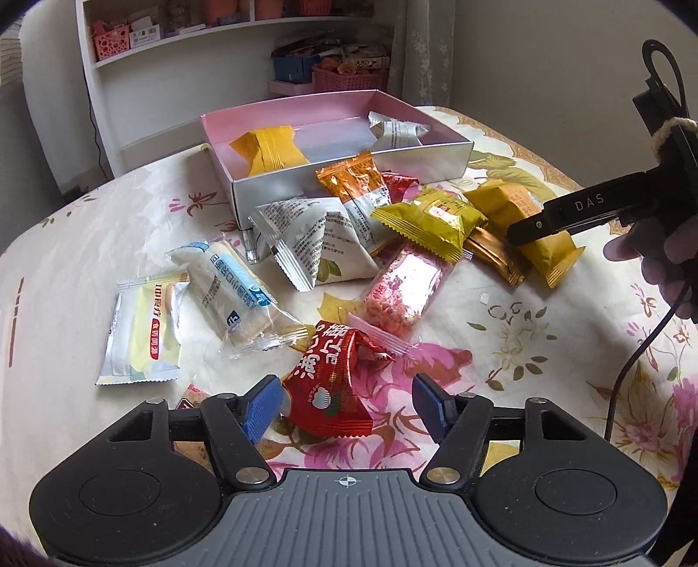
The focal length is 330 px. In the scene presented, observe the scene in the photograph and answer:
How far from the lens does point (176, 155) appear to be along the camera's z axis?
0.340m

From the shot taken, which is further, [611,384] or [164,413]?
[611,384]

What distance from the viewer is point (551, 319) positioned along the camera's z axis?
211 mm

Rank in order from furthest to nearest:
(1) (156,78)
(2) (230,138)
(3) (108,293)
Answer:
(1) (156,78) → (2) (230,138) → (3) (108,293)

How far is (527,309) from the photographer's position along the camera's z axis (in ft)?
0.710

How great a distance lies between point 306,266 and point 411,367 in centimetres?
8.6

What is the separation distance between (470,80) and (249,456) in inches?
44.80

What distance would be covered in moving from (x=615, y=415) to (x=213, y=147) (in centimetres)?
39.4

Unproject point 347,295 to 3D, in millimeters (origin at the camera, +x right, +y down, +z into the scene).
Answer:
(-2, -5, 219)

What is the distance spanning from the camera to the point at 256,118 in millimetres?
352

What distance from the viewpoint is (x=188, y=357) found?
182 millimetres

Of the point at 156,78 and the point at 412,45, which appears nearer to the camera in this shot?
the point at 412,45

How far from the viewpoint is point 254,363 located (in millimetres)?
184

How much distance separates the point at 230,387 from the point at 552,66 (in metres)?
1.022

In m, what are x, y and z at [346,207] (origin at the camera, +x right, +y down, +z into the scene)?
(-0.002, -0.064, 0.215)

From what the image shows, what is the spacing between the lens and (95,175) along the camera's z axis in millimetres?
792

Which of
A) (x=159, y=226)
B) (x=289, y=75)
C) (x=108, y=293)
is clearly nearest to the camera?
(x=108, y=293)

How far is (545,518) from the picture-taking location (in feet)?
0.135

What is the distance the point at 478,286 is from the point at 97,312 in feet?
0.954

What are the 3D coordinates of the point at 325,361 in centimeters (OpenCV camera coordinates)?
(-1.1, 2.8, 15.2)

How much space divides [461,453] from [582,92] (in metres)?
0.976

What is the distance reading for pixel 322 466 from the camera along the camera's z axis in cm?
15.0

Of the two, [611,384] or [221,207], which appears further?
[221,207]
